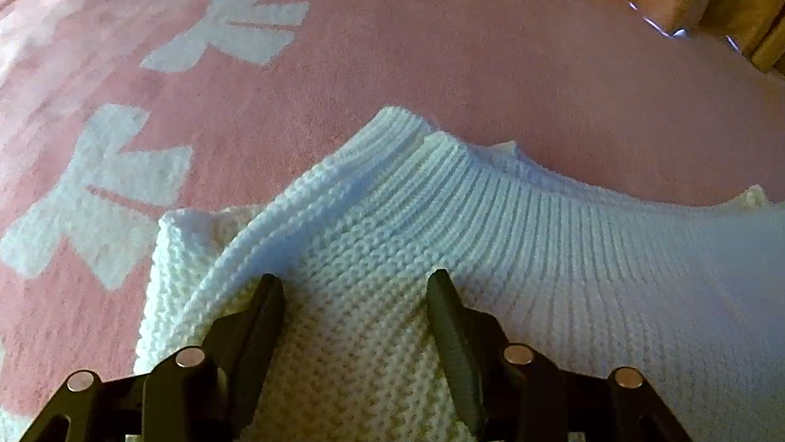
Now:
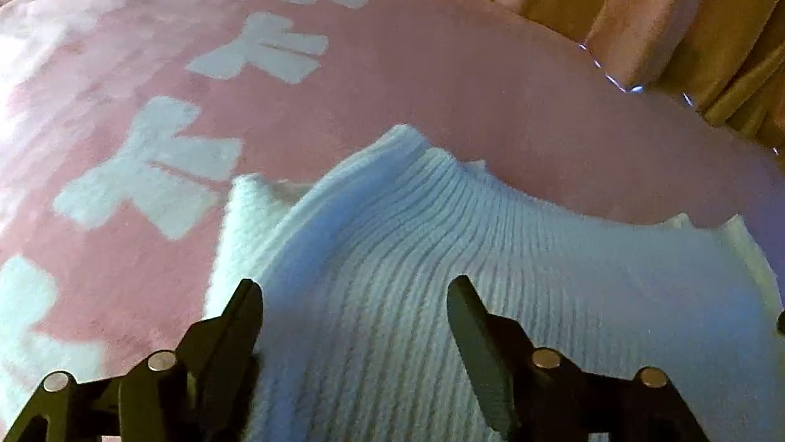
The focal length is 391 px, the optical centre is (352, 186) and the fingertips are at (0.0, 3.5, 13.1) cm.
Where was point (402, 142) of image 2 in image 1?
[391, 128]
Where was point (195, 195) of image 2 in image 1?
[136, 227]
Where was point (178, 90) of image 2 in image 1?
[129, 93]
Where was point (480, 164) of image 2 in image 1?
[509, 147]
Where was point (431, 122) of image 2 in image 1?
[442, 97]
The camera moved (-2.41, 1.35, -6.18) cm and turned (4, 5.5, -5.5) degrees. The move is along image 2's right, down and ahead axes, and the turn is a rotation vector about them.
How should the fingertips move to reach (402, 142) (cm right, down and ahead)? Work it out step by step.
Match in image 1: (391, 128)
Lens distortion: small
Without the rotation = (391, 128) rotated by (-4, -5.5, 5.5) degrees = (357, 158)
Parallax in x = 357 - 402 = -45 px
Pixels from centre = 357 - 352 = 5 px
Depth = (focal length * move right - pixels from centre * move ahead) / parallax = (391 * (-2.41) - 5 * (-6.18)) / (-45) = (-942.31 - (-30.9)) / (-45) = -911.41 / (-45) = 20.3 cm
Right of the camera = (x - centre x) * depth / focal length = (402 - 352) * 20.3 / 391 = 2.6 cm
Down from the camera = (y - centre y) * depth / focal length = (142 - 186) * 20.3 / 391 = -2.3 cm
From the fingertips = (right, down, depth) - fingertips = (2.6, -2.3, 20.3) - (0.0, 3.5, 13.1) = (2.6, -5.8, 7.2) cm
Between the fingers? no
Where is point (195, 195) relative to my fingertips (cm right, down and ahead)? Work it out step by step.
Match in image 1: (136, 227)
Lens distortion: too large to triangulate
Depth ~ 20.3 cm
Right of the camera ~ -8.6 cm
Down from the camera ~ 0.5 cm
From the fingertips = (right, down, depth) - fingertips = (-8.6, 0.5, 20.3) - (0.0, 3.5, 13.1) = (-8.6, -3.0, 7.2) cm
Between the fingers? no
